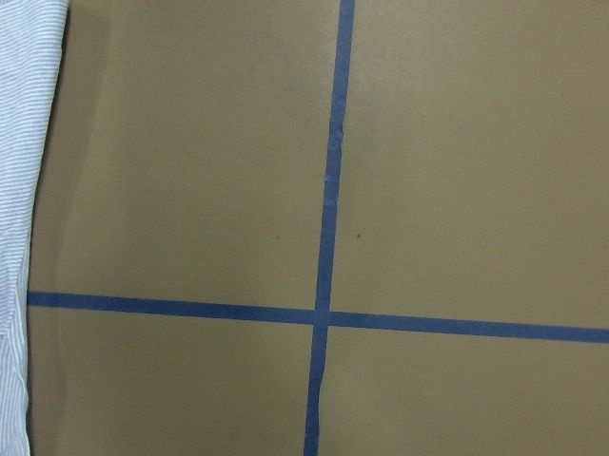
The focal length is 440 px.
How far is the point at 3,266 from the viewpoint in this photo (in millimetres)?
276

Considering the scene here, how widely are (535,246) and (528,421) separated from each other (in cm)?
12.0

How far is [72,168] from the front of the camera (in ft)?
0.956

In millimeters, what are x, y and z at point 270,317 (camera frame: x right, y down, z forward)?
(-23, 61, 295)

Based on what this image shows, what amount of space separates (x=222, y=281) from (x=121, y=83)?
149mm

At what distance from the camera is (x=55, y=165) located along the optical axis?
29.1cm

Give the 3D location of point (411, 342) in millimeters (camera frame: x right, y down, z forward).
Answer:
(72, 79, 299)

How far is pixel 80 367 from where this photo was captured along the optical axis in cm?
28.9

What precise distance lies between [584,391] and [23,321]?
1.238 ft

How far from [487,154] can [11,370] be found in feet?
1.136

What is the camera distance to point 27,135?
277 mm

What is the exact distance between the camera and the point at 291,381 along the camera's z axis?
0.968 ft

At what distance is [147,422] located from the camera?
0.953 ft

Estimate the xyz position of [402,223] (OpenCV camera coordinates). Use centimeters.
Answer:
(6.6, -0.2, 30.0)

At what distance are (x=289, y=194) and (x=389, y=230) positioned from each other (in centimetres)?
7.2

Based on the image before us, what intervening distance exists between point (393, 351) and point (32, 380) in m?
0.239

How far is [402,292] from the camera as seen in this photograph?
11.77 inches

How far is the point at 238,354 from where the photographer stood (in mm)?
294
